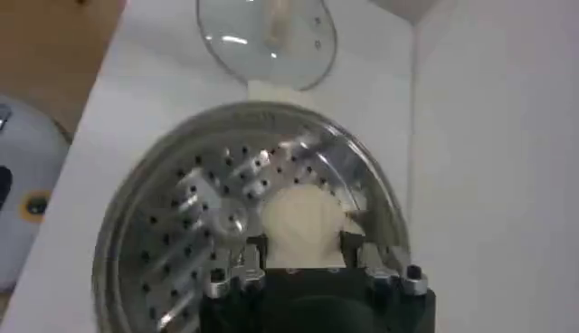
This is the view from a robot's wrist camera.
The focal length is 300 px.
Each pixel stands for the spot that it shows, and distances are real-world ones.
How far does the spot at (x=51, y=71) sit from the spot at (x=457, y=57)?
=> They're about 50.9 inches apart.
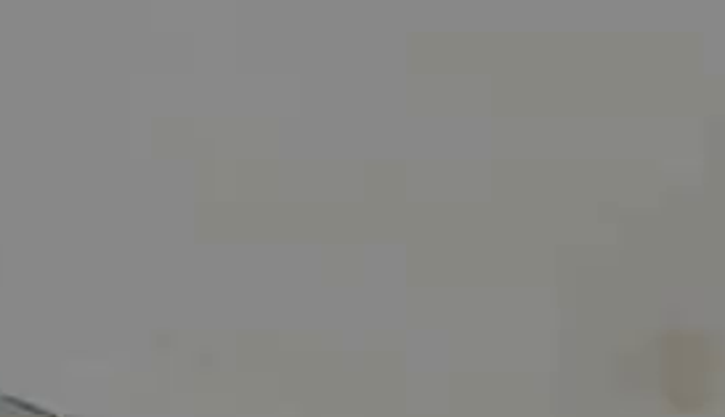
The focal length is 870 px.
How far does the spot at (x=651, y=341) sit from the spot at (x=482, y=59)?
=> They're about 10.1 inches apart.
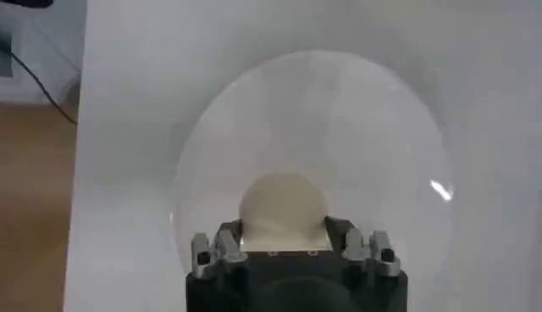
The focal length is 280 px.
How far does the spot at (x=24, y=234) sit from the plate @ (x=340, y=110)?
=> They're about 42.0 inches apart.
